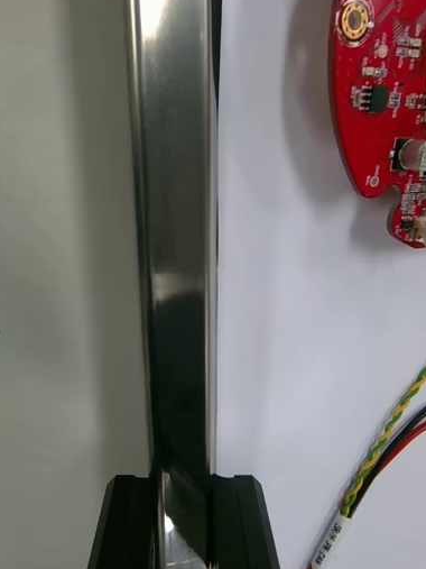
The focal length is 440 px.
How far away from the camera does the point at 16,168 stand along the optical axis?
0.092 metres

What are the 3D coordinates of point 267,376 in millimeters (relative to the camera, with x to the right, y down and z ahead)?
(16, 27, 130)

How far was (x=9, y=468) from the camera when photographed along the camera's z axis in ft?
0.387

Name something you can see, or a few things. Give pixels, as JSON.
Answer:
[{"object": "board", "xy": [401, 84]}]

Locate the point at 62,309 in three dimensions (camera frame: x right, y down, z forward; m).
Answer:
(-0.037, 0.006, 0.106)

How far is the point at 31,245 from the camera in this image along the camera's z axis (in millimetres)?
99

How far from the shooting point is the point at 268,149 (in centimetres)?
10.6

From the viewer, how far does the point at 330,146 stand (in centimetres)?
11.1

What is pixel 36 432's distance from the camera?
116mm

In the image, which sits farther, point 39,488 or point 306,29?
point 39,488

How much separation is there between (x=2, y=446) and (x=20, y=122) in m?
0.083

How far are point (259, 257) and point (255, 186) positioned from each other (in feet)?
0.060

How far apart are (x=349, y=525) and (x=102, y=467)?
0.098 m

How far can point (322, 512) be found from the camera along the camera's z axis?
158 millimetres

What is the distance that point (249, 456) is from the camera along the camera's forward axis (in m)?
0.139

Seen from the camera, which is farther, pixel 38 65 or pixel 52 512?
pixel 52 512
